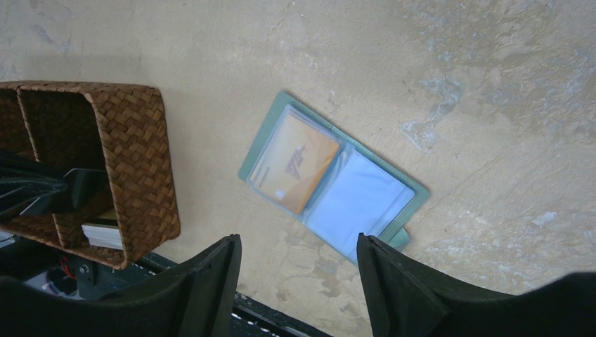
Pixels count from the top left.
<question>Laying a cloth over one half of the frame, right or left, which half leaves the part of the basket at (83, 124) uncovered?</question>
<answer>right</answer>
<question>Where should a robot be, right or left of the basket at (83, 124), to pull it away from the side edge of the picture it's nearest?</question>
<answer>right</answer>
